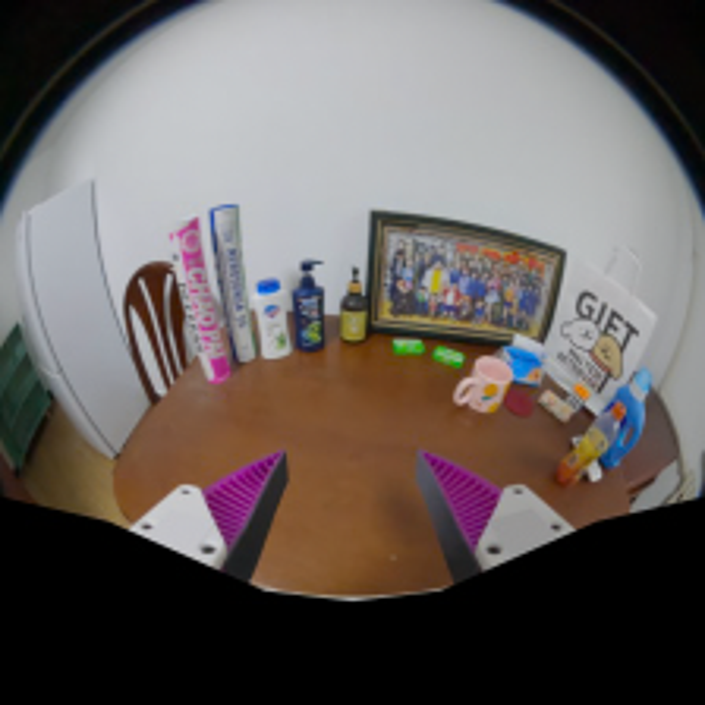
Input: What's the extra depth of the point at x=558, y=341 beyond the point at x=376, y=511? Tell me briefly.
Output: By about 23.7 centimetres.
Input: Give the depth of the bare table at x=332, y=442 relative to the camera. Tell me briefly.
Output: 50.6 centimetres.
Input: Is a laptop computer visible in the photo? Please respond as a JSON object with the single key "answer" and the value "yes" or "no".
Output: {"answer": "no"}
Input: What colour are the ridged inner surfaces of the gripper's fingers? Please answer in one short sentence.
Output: The ridged inner surfaces of the gripper's fingers are purple.
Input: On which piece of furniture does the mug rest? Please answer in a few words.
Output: On the table
